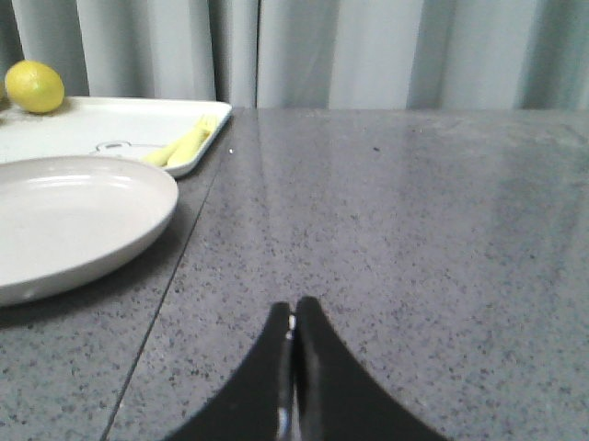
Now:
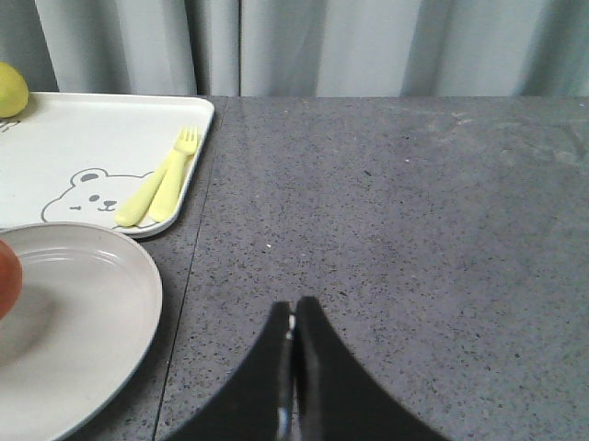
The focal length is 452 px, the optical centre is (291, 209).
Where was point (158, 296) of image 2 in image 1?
[174, 195]
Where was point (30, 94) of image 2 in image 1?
[65, 96]
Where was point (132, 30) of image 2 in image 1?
[161, 46]
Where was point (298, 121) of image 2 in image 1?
[310, 120]
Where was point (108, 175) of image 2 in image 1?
[131, 144]
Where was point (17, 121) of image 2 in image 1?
[51, 116]
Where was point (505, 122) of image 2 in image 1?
[507, 123]
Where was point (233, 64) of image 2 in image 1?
[250, 78]
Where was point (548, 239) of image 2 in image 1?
[558, 187]
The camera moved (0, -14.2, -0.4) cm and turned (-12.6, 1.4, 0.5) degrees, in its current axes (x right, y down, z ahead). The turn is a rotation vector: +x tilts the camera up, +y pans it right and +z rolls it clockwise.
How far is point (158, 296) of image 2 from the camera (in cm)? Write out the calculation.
Match in image 1: (174, 195)
Lens distortion: small
With the camera's turn undone = (174, 195) rotated by (12.6, -1.4, -0.5) degrees = (158, 94)
Parallax in y = 94 - 296 = -202 px
Pixels from centre = 94 - 209 = -115 px
Depth = (focal length · move down - pixels from centre · move ahead) / parallax = (452 · (-14.2) - (-115) · (-0.4)) / (-202) = (-6418.4 - 46) / (-202) = -6464.4 / (-202) = 32.0 cm
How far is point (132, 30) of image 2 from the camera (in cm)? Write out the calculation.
Match in image 1: (161, 46)
Lens distortion: small
With the camera's turn undone = (161, 46) rotated by (12.6, -1.4, -0.5) degrees = (131, -79)
Parallax in y = -79 - 30 = -109 px
Pixels from centre = -79 - 209 = -288 px
Depth = (focal length · move down - pixels from centre · move ahead) / parallax = (452 · (-14.2) - (-288) · (-0.4)) / (-109) = (-6418.4 - 115.2) / (-109) = -6533.6 / (-109) = 59.9 cm
